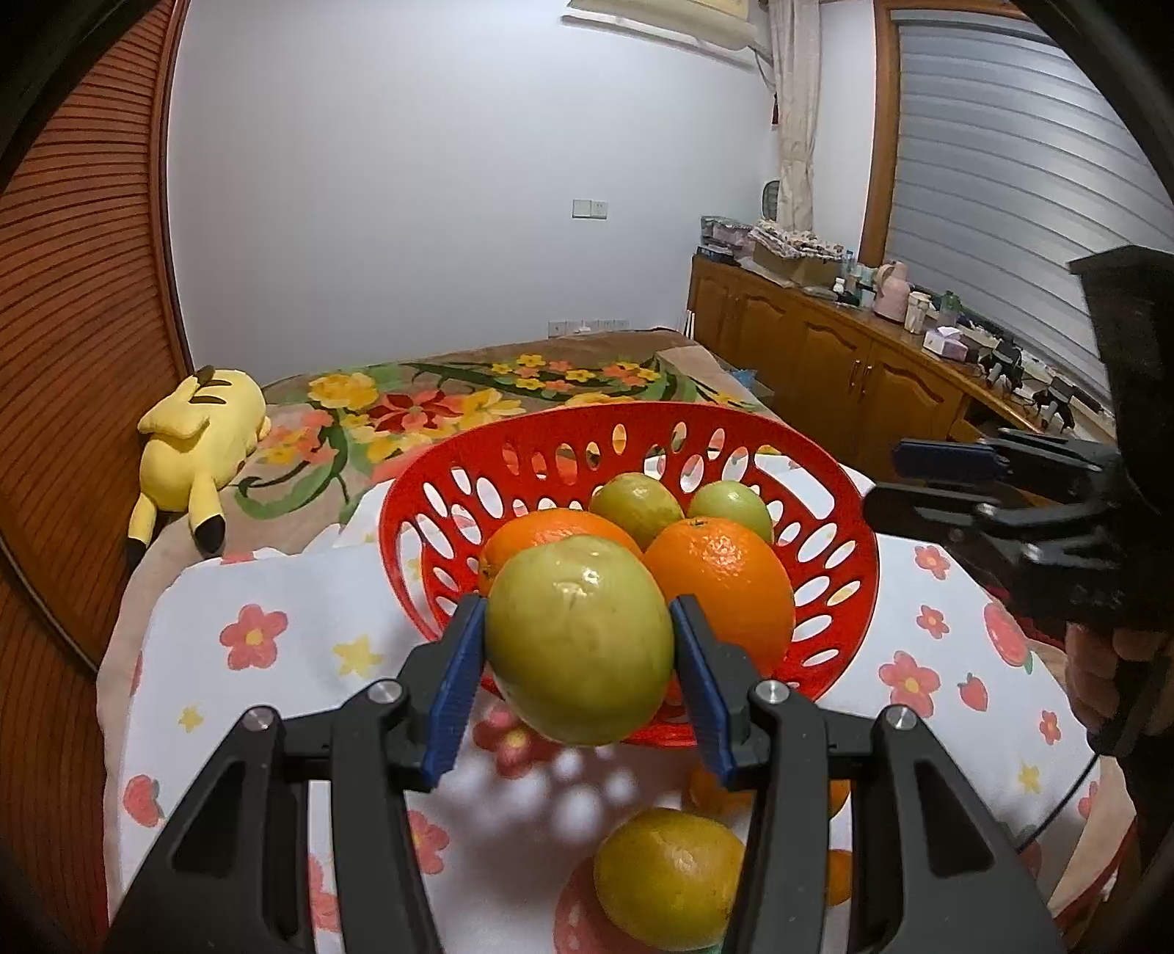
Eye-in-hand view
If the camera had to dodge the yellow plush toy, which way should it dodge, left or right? Right
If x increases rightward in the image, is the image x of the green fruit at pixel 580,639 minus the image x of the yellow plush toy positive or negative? Positive
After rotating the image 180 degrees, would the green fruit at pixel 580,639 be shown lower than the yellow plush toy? No
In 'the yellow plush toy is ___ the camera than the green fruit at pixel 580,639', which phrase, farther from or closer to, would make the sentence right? Farther from
